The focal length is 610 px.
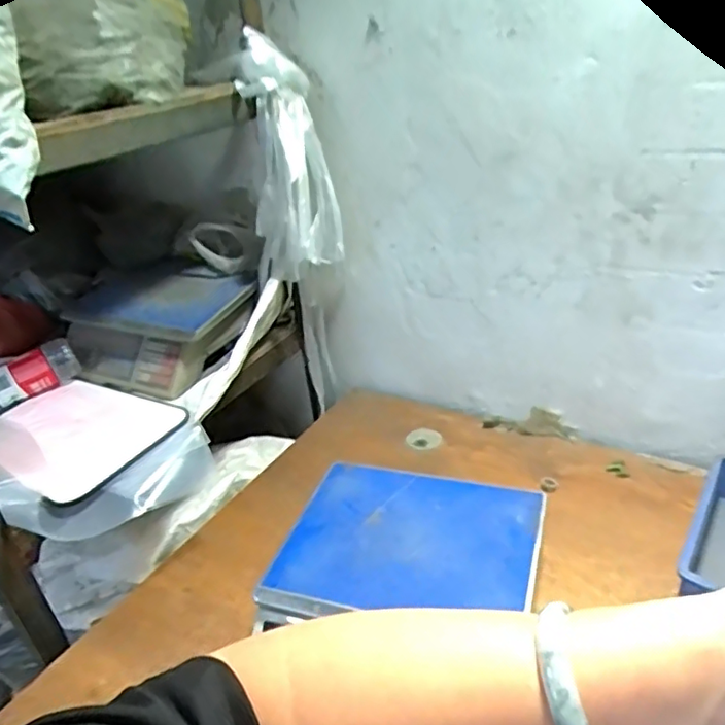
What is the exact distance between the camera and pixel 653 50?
2.340 ft

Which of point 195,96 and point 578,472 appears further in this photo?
point 578,472

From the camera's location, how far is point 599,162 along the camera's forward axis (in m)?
0.819

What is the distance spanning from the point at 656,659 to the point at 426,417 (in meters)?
0.860

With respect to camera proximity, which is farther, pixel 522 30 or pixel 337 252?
pixel 337 252

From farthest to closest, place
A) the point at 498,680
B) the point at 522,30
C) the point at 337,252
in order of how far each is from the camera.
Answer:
1. the point at 337,252
2. the point at 522,30
3. the point at 498,680

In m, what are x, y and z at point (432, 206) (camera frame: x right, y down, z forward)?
(0.107, -0.239, 0.937)

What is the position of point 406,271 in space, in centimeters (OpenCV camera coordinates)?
(7.4, -15.4, 103.7)

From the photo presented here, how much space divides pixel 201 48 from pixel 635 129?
2.420 ft

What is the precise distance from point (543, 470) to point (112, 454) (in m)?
0.604

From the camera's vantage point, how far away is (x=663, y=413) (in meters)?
0.887

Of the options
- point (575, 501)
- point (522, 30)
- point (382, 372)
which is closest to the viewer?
point (522, 30)

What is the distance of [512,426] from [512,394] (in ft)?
0.174

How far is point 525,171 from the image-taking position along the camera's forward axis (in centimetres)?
86.9

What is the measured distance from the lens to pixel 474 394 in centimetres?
106.5

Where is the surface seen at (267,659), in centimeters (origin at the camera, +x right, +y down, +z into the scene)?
(-3.9, 12.1, 25.0)

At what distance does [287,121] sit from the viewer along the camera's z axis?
92.0 cm

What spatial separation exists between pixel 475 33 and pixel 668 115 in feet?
0.895

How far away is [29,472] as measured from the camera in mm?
706

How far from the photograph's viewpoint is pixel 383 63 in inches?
35.41

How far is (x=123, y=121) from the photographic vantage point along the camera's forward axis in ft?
2.346

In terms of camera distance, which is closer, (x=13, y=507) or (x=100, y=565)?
(x=13, y=507)

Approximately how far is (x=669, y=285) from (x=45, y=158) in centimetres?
76.5
